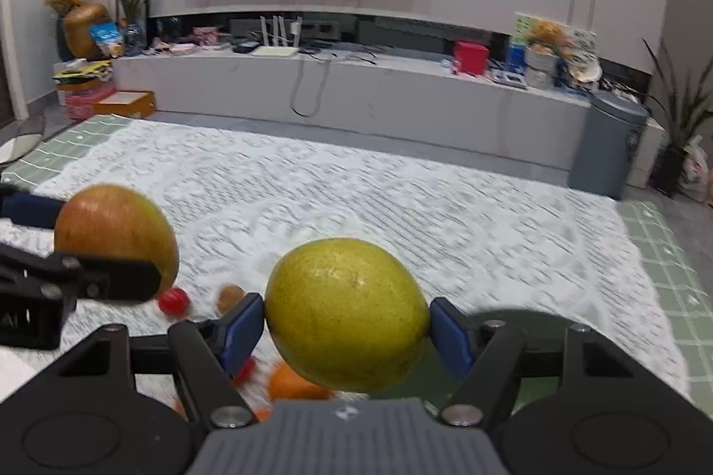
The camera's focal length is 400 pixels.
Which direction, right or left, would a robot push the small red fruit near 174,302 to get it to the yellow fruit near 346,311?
right
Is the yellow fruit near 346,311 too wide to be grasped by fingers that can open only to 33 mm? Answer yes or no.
Yes.
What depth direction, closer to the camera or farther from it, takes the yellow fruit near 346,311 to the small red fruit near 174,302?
farther
